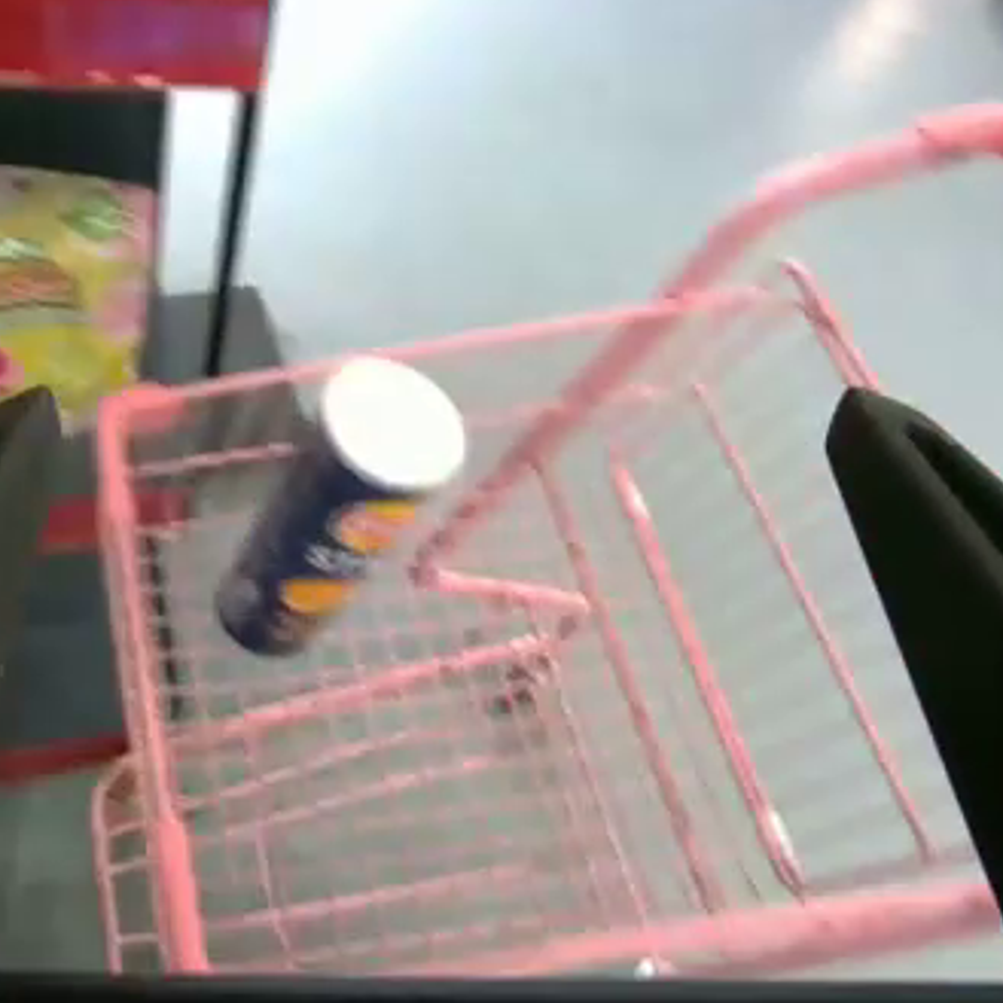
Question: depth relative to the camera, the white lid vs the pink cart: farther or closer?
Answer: closer

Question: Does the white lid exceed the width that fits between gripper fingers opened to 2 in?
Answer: yes

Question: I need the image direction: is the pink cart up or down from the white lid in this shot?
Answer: down

